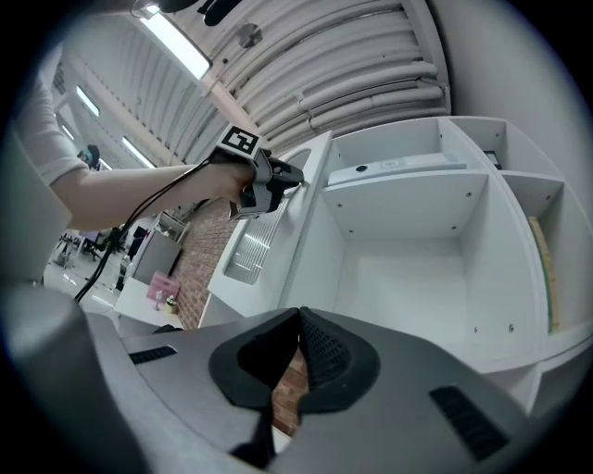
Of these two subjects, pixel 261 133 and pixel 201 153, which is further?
pixel 201 153

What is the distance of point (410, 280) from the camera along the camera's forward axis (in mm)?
340

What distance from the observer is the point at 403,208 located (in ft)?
1.012

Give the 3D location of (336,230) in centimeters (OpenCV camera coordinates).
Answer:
(12.2, -1.5, 44.9)

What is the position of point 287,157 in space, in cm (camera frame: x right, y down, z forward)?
(-5.2, -34.1, 57.5)

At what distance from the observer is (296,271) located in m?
0.261

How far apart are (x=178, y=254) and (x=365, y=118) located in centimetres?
322.2

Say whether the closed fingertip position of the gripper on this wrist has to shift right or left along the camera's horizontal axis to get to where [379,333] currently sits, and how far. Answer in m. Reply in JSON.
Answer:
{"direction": "right", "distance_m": 0.052}

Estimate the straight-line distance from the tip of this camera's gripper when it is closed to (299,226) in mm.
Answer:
196

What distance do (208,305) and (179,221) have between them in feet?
11.471

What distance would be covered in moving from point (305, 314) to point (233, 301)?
0.801 feet

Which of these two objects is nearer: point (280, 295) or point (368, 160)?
point (280, 295)

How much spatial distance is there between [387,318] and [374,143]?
0.614 metres

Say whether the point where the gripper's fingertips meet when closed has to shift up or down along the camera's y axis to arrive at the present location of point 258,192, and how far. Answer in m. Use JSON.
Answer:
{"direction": "up", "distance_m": 0.126}

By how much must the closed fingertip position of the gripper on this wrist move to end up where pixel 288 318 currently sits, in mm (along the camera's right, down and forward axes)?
(-1, 8, -13)

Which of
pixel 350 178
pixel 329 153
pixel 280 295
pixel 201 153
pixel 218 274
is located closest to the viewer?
pixel 280 295

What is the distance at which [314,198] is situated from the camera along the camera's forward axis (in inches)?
13.63

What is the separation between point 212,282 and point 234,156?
0.355 metres

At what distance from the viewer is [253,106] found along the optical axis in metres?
1.265

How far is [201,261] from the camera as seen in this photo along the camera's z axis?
1.387m

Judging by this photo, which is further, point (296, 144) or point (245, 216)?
point (296, 144)

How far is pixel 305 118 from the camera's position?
1008mm

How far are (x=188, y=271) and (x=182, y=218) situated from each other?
3.175m

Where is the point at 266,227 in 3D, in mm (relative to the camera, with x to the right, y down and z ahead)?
(-89, -20, 370)

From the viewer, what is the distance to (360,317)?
1.197 ft

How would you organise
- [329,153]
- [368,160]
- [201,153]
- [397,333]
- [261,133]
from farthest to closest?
[201,153], [261,133], [368,160], [329,153], [397,333]

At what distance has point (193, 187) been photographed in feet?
0.601
